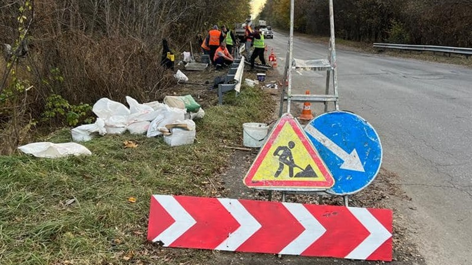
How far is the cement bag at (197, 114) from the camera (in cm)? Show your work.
Edges: (190, 118), (204, 111)
True span ≈ 28.7 cm
Apparent span = √((204 - 190)² + (118 - 111)²) = 16 px
Focal length ≈ 370 px
Distance from the camera = focal length × true span / apparent span = 370 × 28.7 / 16 = 663.7 cm
